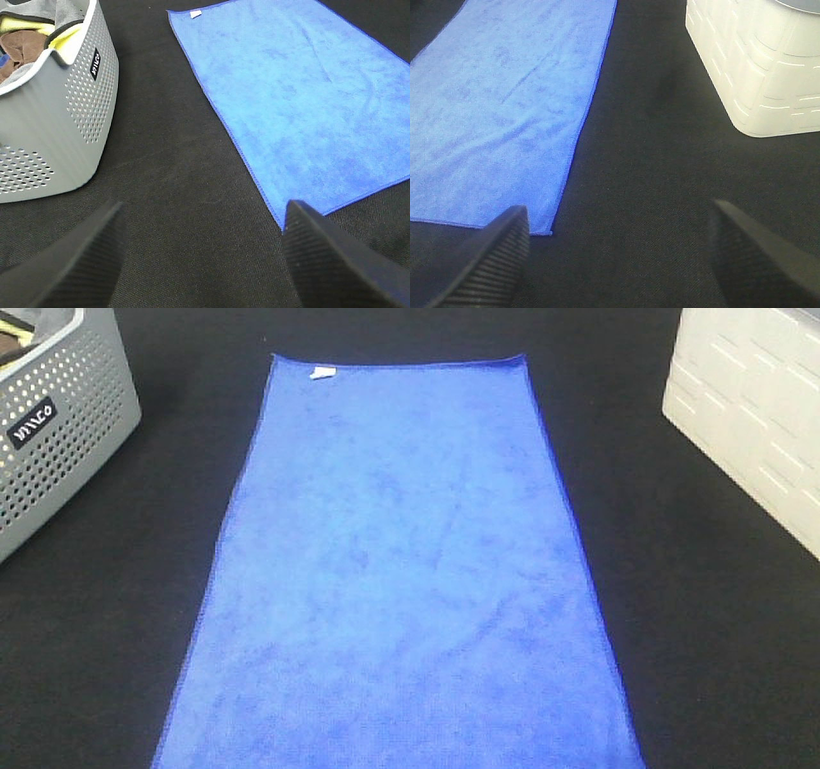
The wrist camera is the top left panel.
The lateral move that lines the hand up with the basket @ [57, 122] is 17 cm left.
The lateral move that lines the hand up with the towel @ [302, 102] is 16 cm right.
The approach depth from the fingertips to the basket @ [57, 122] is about 25 cm.
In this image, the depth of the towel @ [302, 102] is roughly 51 cm.
